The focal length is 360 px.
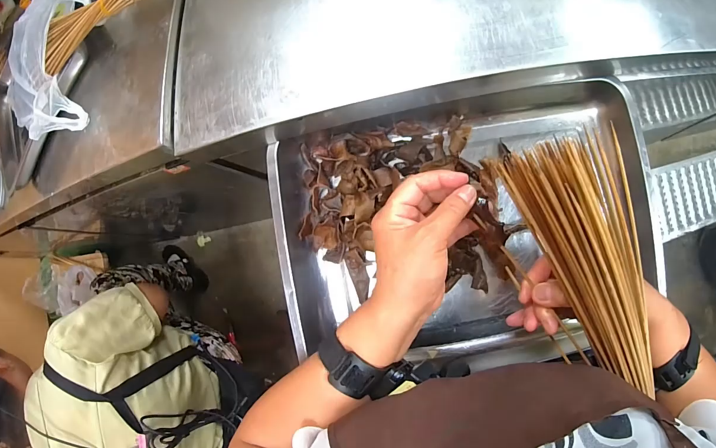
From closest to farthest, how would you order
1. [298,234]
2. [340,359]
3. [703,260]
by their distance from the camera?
[340,359]
[298,234]
[703,260]

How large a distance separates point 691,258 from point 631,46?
1.116 metres

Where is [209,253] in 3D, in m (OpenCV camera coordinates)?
(-0.525, 0.110, 1.204)

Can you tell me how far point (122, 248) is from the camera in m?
1.215

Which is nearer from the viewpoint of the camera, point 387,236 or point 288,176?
point 387,236

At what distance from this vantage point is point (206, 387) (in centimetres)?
63.4

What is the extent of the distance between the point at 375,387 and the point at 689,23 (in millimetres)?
462

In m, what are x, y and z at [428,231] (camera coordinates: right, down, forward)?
(0.052, 0.006, 0.265)

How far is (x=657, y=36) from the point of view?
0.217m

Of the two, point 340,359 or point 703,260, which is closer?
point 340,359

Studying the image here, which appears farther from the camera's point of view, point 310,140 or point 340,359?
point 310,140

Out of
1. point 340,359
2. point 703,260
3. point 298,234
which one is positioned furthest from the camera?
point 703,260

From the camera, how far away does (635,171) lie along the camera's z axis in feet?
0.952

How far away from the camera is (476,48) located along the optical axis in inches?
10.49

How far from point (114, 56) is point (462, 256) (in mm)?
497

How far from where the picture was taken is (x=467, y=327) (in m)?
0.362

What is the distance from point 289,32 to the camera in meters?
0.308

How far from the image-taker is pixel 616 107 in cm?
29.8

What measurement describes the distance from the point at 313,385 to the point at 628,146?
0.379 m

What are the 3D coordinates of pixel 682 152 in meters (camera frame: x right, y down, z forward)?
(1.106, -0.219, 0.860)

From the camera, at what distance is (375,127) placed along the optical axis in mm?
367

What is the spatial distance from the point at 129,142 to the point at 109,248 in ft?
3.820

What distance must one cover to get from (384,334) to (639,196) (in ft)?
0.941
